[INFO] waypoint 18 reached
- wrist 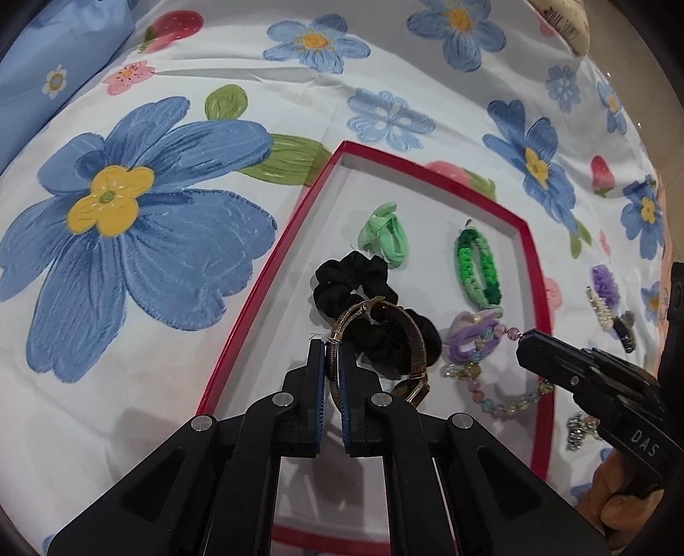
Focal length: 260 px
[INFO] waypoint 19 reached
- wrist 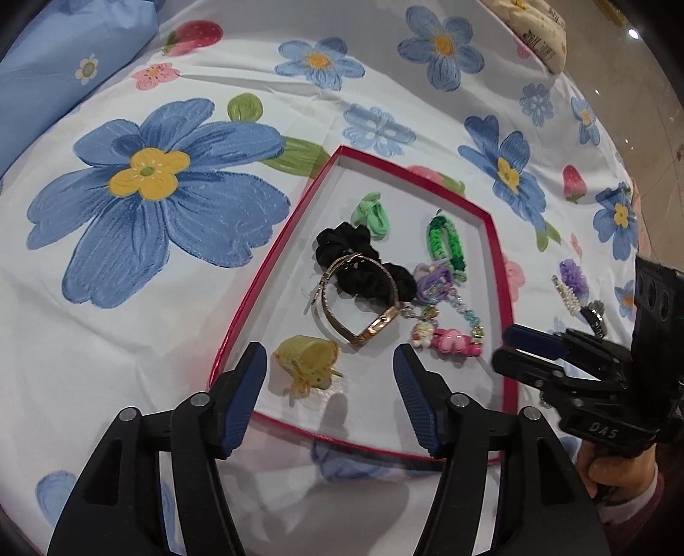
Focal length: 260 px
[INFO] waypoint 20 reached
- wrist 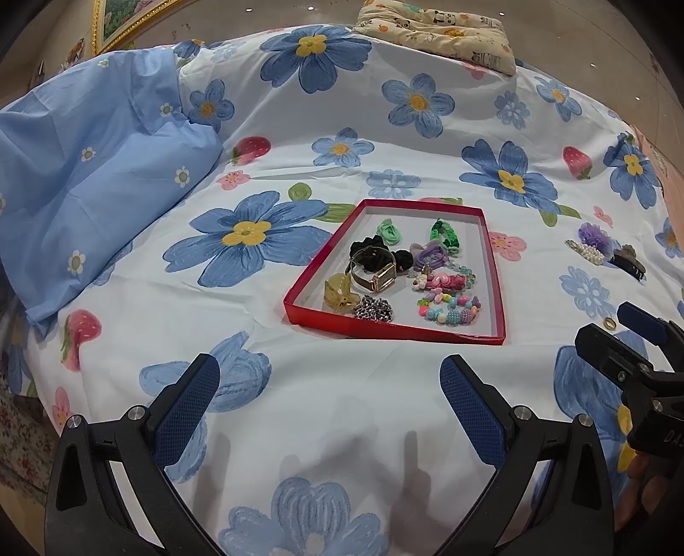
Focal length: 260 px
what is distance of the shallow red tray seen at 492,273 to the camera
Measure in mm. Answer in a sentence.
That's 264 mm.

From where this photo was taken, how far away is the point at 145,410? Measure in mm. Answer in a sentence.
I'd say 62 mm.

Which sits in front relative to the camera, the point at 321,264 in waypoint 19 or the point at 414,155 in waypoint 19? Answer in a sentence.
The point at 321,264 in waypoint 19 is closer.

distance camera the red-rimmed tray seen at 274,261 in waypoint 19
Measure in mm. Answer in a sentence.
It's 183 mm away.

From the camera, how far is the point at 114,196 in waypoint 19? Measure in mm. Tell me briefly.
Looks like 169 mm.

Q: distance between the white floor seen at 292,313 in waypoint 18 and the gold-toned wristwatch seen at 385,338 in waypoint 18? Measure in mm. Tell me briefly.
About 55 mm, straight-line.

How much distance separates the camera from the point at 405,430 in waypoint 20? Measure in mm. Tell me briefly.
Depth: 133 mm.

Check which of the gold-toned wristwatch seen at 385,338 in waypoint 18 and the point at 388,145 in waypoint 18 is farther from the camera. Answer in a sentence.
It would be the point at 388,145 in waypoint 18.

